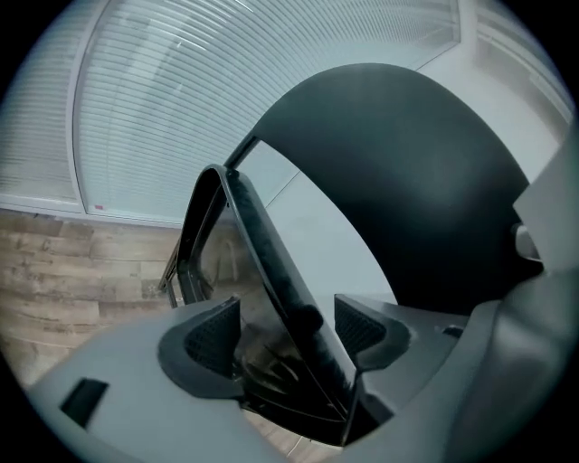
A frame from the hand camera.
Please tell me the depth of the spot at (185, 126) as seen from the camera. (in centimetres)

Roughly 36.4 cm from the viewpoint.

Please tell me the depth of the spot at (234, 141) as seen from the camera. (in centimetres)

Roughly 52.0 cm from the viewpoint.

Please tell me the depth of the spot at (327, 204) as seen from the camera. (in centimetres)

Roughly 81.7 cm from the viewpoint.

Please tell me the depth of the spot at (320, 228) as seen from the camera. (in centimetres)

Roughly 87.3 cm from the viewpoint.

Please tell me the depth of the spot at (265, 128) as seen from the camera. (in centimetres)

Roughly 16.3 cm from the viewpoint.

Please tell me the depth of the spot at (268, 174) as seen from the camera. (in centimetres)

Roughly 76.4 cm from the viewpoint.

